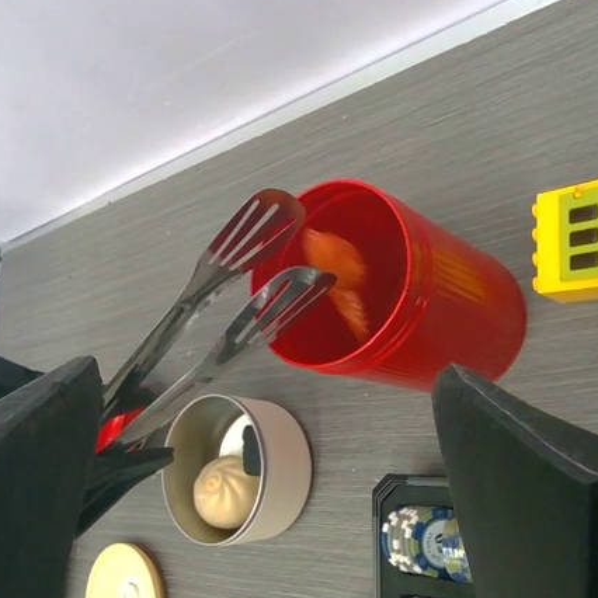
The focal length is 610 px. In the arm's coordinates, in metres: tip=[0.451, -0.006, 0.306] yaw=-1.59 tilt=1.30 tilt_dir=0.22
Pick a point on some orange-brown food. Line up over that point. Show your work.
Orange-brown food: pixel (323, 243)
Where the gripper would land: (586, 457)
Gap right in the picture ≈ -0.097 m
Gap up in the picture ≈ 0.124 m
Picture right, in the arm's axes = (cos(yaw), sin(yaw)) = (cos(-1.59), sin(-1.59)) = (-0.019, -1.000)
Picture up, in the arm's axes = (-sin(yaw), cos(yaw)) = (1.000, -0.019)
Move = gap right × picture right + gap up × picture up = -0.097 × (-0.019, -1.000) + 0.124 × (1.000, -0.019) = (0.126, 0.095) m
Goal = tip + move = (0.451, -0.006) + (0.126, 0.095) = (0.577, 0.089) m
Distance to move = √(0.126² + 0.095²) = 0.158 m
Lined up before the move (within 0.02 m)? 0.158 ≥ 0.02, so no
